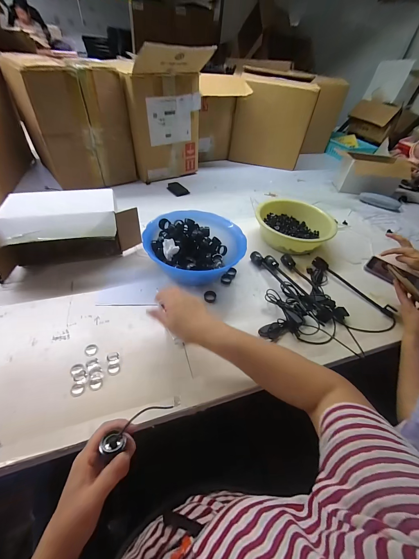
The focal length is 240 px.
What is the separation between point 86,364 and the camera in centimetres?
41.9

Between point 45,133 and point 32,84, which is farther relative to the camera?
point 45,133

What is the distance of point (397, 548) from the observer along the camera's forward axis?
16.5 centimetres

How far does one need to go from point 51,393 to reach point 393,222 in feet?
3.923

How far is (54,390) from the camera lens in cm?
39.0

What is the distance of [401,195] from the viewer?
1.072m

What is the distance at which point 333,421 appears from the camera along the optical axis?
0.296 m

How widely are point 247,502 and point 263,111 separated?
138.7 centimetres

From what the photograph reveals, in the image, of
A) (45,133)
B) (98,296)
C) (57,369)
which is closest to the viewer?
(57,369)

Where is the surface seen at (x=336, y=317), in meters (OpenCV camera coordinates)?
(0.291, 0.087, 0.543)

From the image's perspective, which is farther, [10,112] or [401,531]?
[10,112]

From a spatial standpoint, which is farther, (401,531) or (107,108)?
(107,108)

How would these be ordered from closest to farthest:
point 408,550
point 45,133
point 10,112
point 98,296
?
point 408,550
point 98,296
point 45,133
point 10,112

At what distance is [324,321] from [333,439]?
288mm

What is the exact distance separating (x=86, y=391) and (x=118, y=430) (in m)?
0.140

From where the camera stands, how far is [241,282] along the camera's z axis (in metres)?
0.608

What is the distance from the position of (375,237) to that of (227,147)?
2.645 ft

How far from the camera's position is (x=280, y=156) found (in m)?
1.243

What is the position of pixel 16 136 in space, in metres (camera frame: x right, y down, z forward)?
(-0.757, -0.561, 0.929)

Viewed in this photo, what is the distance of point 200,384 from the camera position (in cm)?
42.0

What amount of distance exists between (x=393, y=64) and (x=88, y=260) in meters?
1.996

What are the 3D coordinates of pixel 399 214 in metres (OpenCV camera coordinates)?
(0.776, -0.267, 0.966)

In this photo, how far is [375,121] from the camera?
1.467m
